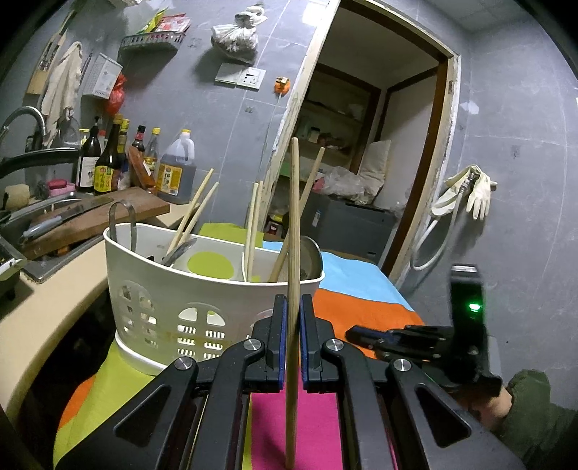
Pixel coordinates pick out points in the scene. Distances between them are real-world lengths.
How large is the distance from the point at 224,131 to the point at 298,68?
36.9 centimetres

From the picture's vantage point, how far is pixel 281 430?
0.476 feet

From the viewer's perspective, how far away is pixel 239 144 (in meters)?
0.716

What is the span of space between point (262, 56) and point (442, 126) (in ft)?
2.887

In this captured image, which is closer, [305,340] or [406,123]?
[305,340]

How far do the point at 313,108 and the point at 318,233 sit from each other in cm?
135.6

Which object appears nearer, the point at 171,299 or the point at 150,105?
the point at 171,299

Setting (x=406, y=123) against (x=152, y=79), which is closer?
(x=152, y=79)

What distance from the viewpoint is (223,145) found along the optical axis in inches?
27.90

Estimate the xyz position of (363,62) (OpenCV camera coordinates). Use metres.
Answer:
(0.705, -1.742, 1.504)

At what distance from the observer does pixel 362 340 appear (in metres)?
0.213

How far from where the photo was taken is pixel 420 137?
116.4cm

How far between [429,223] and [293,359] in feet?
3.361

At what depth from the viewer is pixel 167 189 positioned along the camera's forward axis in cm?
64.2

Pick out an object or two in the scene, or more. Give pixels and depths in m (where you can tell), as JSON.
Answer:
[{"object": "cloth", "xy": [318, 428], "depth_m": 0.155}, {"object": "cutting board", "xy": [90, 221]}, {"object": "open doorway", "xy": [365, 162], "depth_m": 1.773}, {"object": "metal spoon", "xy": [309, 259], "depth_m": 0.188}, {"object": "white perforated utensil holder", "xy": [202, 300], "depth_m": 0.135}]

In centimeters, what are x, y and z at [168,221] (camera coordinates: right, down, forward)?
(-31.6, -5.9, 51.4)

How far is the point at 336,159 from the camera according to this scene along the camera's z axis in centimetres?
203.2

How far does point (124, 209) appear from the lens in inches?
15.11
